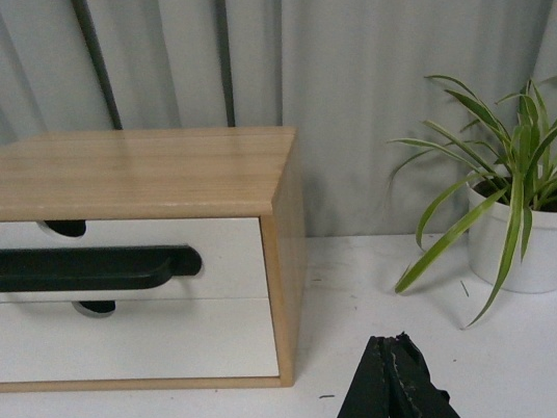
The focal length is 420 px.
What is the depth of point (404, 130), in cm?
60.9
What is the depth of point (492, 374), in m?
0.441
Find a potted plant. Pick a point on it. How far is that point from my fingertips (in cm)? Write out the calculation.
Where the fingertips would meet: pixel (365, 345), depth ~ 10.0 cm
Potted plant: pixel (534, 189), depth ~ 55.3 cm
Forward = object depth - fingertip depth = 55.3 - 10.0 = 45.3 cm
Right of the fingertips ~ 26.3 cm
Down from the fingertips ~ -10.7 cm
Distance = sqrt(forward**2 + right**2 + down**2) = sqrt(45.3**2 + 26.3**2 + (-10.7)**2) = 53.5 cm
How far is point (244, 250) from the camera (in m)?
0.341
